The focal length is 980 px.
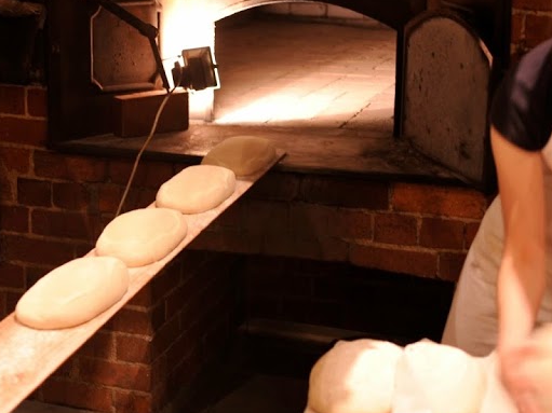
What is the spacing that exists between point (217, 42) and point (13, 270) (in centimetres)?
248

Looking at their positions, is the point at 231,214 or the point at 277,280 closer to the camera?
the point at 231,214

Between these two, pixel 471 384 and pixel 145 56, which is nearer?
pixel 471 384

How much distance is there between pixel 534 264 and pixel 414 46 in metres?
1.37

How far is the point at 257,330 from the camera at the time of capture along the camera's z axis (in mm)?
3709

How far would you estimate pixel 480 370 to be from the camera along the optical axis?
1589mm

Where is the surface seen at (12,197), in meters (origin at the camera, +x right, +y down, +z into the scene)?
(-0.81, -0.03, 2.98)

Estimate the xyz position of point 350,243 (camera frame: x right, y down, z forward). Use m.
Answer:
(0.21, 0.10, 2.76)

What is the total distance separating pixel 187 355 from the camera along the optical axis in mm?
3233

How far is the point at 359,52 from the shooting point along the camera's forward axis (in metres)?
5.00

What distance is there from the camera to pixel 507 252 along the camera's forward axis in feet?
5.41

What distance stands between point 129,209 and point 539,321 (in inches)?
53.8

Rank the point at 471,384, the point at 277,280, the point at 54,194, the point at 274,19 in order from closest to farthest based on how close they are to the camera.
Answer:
the point at 471,384 < the point at 54,194 < the point at 277,280 < the point at 274,19

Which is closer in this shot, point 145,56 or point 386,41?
point 145,56

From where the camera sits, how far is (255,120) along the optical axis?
3.33m

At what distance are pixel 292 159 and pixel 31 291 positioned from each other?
3.68 feet

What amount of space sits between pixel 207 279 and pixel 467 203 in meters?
1.05

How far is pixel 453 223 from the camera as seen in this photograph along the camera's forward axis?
8.73 feet

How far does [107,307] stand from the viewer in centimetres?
184

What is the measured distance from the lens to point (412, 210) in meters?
2.69

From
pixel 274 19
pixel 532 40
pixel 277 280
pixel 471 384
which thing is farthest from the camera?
pixel 274 19

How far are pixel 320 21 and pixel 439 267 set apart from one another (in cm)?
386

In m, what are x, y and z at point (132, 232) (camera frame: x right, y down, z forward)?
(-0.31, 0.06, 2.13)
